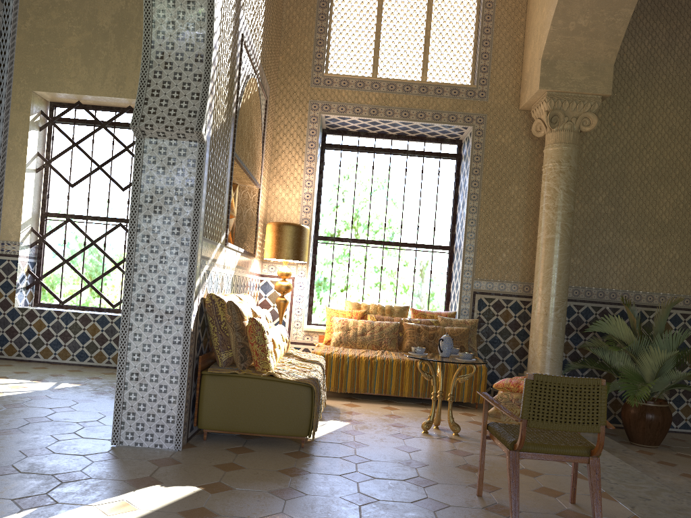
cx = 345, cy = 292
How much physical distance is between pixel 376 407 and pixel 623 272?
545 cm

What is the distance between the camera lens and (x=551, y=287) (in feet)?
33.1

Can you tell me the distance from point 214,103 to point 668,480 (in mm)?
6719

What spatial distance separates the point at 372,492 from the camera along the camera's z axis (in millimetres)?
5193

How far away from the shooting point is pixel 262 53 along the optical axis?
30.0 ft

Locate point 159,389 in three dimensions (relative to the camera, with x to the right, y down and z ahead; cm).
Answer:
(-186, 97, 597)

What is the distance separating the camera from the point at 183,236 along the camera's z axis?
5.98 metres

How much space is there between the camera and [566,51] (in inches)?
386

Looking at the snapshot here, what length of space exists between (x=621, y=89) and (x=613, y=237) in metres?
2.74

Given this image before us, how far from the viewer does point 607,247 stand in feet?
36.2

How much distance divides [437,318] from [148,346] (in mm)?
6026

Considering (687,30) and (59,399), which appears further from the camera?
(687,30)

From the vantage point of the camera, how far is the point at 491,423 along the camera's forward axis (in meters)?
5.29

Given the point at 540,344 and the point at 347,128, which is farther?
the point at 347,128

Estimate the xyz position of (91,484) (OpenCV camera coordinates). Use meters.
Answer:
(-2.05, 1.55, 4.83)

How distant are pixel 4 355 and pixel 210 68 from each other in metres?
7.79

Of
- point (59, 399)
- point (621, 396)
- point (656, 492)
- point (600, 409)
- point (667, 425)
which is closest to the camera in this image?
point (600, 409)

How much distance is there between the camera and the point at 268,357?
656 centimetres

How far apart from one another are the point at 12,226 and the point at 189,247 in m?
6.81

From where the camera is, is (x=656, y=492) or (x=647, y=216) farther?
(x=647, y=216)

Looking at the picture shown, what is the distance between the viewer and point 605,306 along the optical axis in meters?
11.0

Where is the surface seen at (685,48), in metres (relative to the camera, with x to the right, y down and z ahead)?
(6.28, -4.51, 11.03)

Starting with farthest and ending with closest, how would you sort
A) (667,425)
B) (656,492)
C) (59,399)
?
1. (667,425)
2. (59,399)
3. (656,492)
